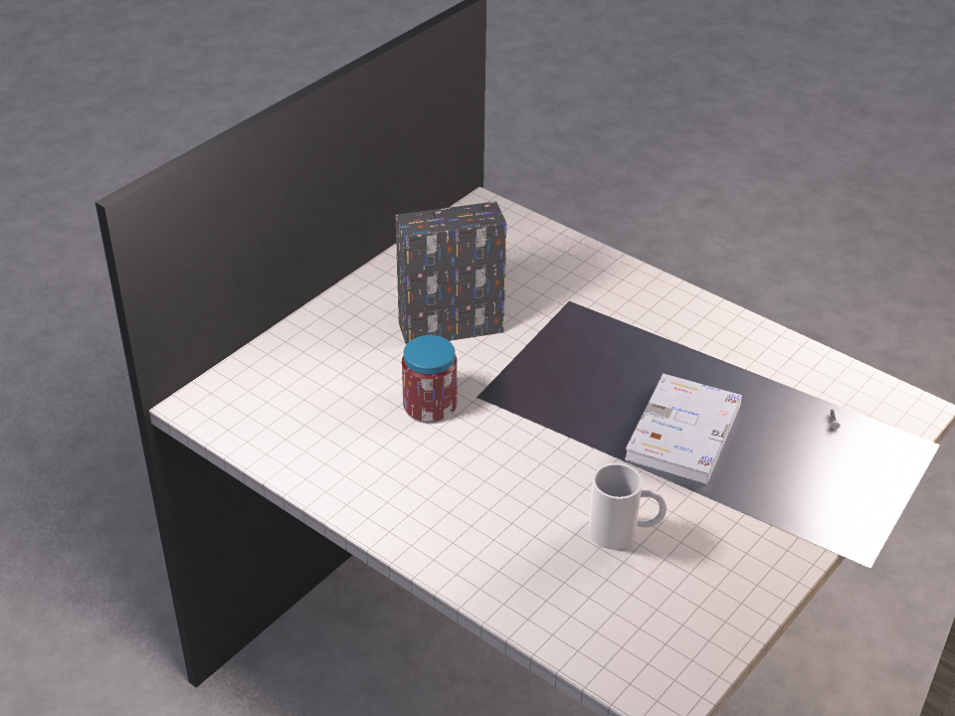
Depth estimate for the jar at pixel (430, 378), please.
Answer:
2.08 m
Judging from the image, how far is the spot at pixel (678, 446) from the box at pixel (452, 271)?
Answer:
0.44 m
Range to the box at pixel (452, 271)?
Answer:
2.20 m
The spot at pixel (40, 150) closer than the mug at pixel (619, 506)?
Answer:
No
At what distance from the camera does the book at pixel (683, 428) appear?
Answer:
2.11 m
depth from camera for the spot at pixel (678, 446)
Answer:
2.08 m
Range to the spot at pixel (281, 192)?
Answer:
2.19 m
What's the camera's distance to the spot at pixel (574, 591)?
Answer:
1.90 m
